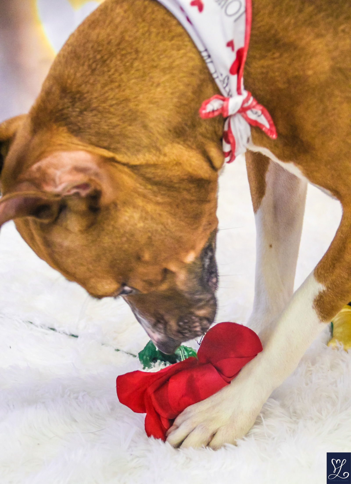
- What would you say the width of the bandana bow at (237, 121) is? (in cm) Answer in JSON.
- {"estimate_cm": 7.2}
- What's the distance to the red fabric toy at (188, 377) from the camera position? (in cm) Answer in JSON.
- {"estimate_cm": 81.3}
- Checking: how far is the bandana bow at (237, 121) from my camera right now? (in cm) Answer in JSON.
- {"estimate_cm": 76.1}
